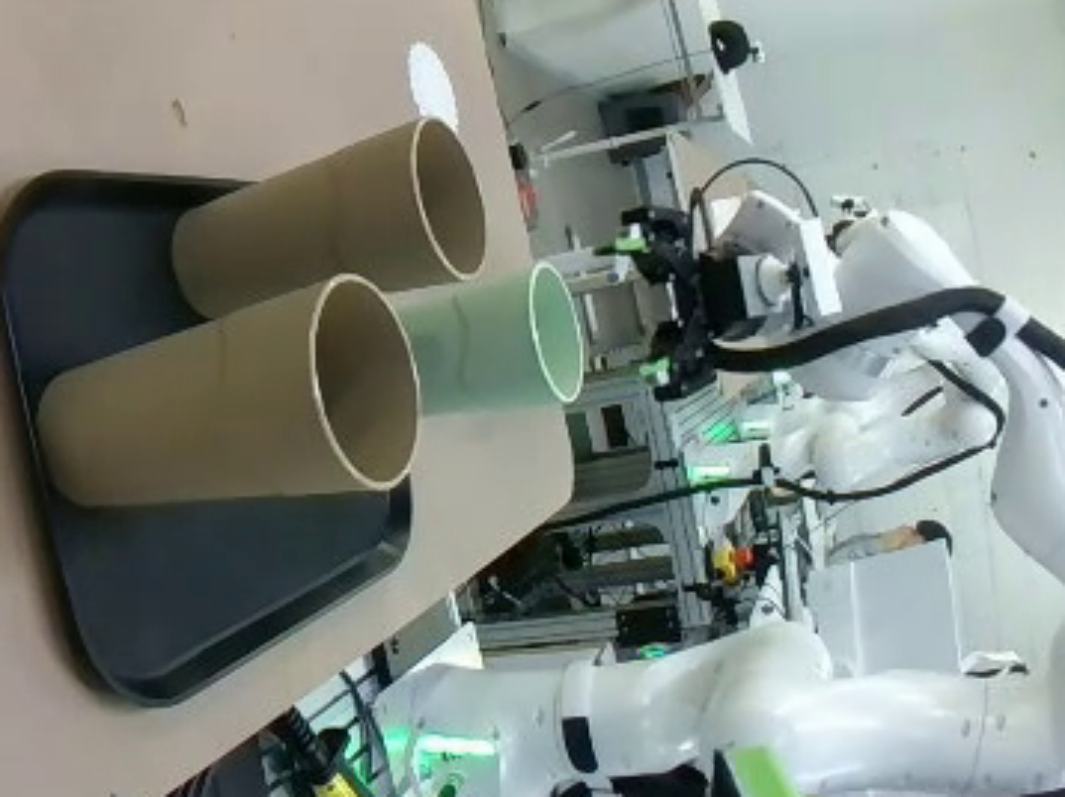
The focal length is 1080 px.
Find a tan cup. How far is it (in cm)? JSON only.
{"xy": [385, 212], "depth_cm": 51.5}
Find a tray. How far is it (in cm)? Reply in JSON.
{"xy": [182, 590], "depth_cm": 52.6}
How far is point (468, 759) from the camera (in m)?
1.023
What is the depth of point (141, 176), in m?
0.526
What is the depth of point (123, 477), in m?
0.444
